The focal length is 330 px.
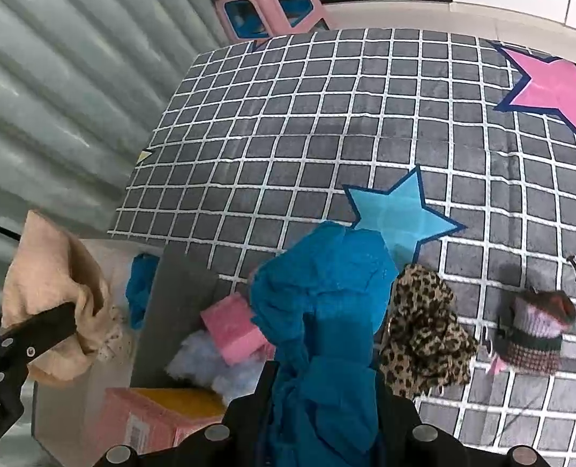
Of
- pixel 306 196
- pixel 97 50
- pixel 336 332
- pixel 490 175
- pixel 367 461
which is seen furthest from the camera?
pixel 97 50

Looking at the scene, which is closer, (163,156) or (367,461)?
(367,461)

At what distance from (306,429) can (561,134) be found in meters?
0.426

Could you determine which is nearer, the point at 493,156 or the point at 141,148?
the point at 493,156

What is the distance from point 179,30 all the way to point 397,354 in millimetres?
1351

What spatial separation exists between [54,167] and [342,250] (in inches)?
38.59

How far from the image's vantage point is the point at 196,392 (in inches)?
10.68

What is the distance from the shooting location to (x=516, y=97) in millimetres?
324

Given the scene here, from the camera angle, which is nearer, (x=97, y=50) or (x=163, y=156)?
(x=163, y=156)

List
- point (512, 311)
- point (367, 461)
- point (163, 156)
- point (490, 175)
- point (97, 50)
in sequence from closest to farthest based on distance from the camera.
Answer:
point (367, 461) → point (512, 311) → point (490, 175) → point (163, 156) → point (97, 50)

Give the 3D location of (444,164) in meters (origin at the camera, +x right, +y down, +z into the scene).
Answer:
(0.166, -0.080, 0.325)

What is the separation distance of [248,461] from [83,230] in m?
1.097

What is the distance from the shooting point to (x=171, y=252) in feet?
0.981

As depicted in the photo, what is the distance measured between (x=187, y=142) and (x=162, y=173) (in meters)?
0.061

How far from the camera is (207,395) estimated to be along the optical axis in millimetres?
267

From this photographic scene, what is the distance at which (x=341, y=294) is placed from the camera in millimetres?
99

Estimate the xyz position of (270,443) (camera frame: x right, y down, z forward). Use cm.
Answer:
(-0.6, 5.4, 7.3)

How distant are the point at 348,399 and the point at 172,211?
1.350 feet

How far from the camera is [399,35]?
0.417 metres

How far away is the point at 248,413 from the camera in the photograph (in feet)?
0.261

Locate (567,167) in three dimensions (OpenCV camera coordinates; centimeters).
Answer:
(30.7, -9.1, 26.9)

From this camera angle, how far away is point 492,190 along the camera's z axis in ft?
0.969

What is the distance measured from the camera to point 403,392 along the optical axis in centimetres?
23.2
